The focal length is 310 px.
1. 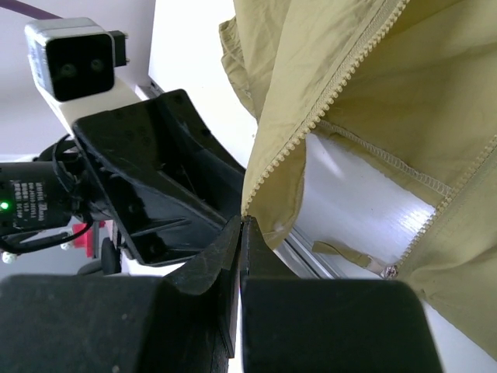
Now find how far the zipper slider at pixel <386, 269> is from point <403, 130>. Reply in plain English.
They're about 0.096 m apart.
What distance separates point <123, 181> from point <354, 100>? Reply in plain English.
Roughly 0.171 m in a straight line.
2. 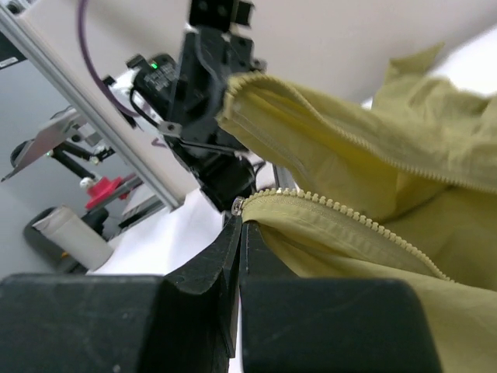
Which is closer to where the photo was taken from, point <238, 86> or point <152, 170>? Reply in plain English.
Point <238, 86> sits closer.
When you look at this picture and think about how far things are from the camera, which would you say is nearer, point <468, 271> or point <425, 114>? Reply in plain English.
Point <468, 271> is closer.
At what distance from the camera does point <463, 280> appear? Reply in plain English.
0.276 m.
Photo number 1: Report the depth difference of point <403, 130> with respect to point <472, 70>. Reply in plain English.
Approximately 0.032 m.
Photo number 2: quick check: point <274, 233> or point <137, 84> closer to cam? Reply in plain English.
It looks like point <274, 233> is nearer.
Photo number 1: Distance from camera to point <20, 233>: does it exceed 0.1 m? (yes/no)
yes
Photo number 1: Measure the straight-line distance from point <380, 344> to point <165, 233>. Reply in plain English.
Somewhere around 0.178 m.
